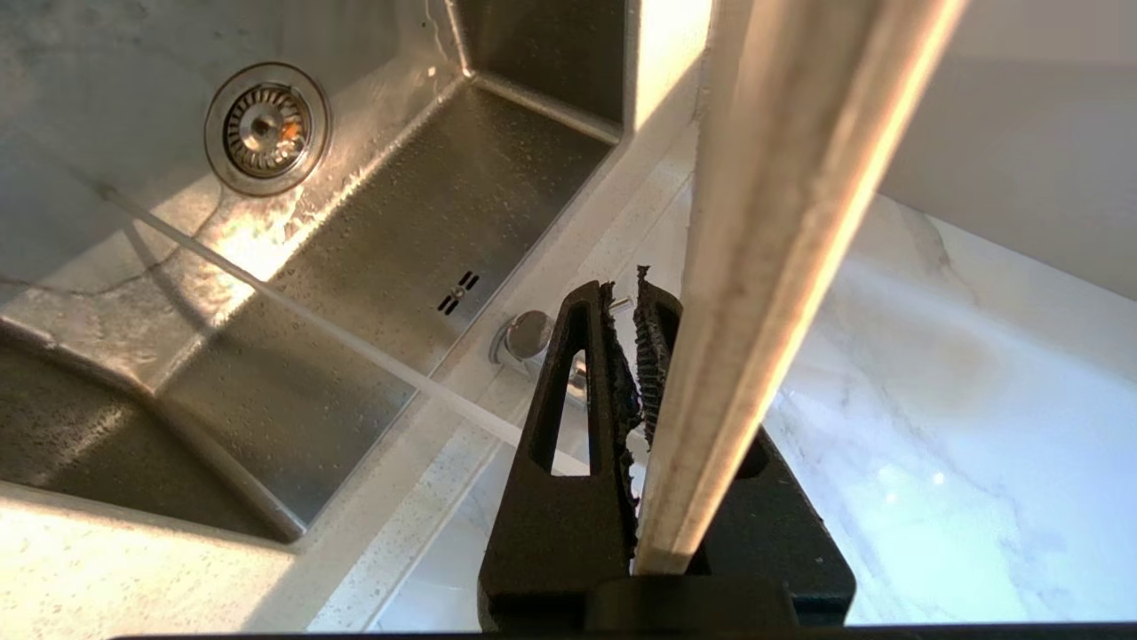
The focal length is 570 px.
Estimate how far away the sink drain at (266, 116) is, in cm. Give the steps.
True size ≈ 11.0 cm
Endpoints: (266, 64), (266, 195)
Size in pixels = 195 - 64 = 131 px
Distance from the camera = focal length * true size / size in pixels = 570 * 11.0 / 131 = 47.9 cm
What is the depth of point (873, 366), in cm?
59.4
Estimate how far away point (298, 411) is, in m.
0.495
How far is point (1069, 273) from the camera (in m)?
0.623
